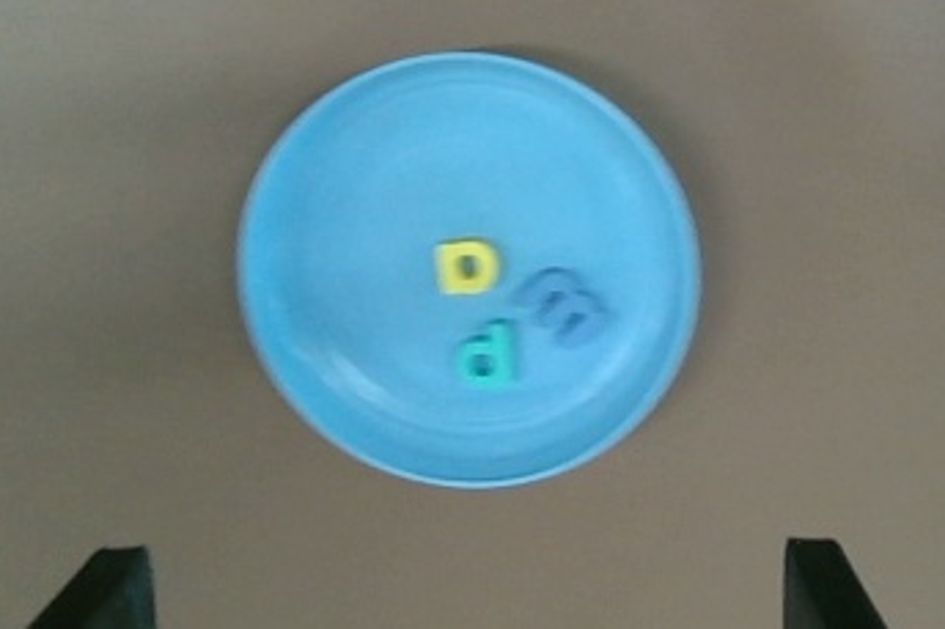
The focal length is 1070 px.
Q1. Where in the image do you see a blue plate, and how far from the camera (in inches)? If it isn't there, say 'null'.
A1. column 355, row 270, 18.9 inches

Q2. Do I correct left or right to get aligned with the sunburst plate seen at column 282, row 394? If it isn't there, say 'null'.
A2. null

